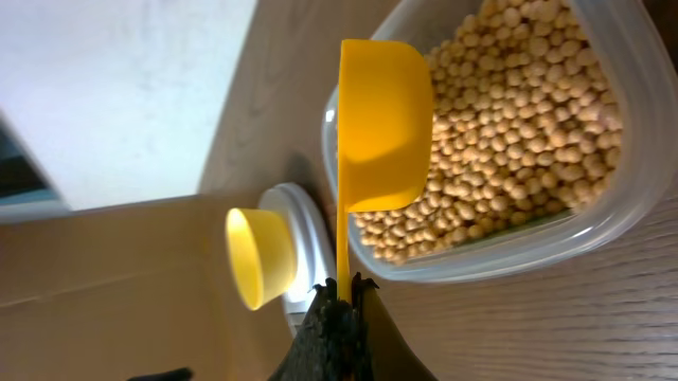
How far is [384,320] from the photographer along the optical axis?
73mm

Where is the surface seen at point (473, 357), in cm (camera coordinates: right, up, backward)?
(9.4, -11.6, -23.5)

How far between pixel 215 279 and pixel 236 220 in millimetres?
721

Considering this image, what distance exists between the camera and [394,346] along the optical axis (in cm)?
6.4

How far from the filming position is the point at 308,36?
369mm

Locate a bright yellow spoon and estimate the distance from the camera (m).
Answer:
(384, 127), 0.109 m

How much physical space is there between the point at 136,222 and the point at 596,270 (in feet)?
3.871

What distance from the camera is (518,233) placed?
0.407 feet

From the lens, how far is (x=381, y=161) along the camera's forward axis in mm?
109

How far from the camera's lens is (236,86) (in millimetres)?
612

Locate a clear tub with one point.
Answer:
[509, 254]

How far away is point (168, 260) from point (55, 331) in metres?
0.317

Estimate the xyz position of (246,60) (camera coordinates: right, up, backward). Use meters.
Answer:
(-0.143, 0.205, -0.550)

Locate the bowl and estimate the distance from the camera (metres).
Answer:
(260, 257), 0.348 metres

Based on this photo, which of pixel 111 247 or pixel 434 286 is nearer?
pixel 434 286

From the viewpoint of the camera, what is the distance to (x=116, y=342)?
945 millimetres

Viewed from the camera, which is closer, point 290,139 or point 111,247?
point 290,139

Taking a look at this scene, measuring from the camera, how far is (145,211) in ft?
3.588

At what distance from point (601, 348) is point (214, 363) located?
109.7cm

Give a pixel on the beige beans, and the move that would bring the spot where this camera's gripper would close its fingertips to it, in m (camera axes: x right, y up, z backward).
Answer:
(519, 127), offset (0.078, 0.061, -0.049)

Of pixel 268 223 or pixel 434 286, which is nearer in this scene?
pixel 434 286
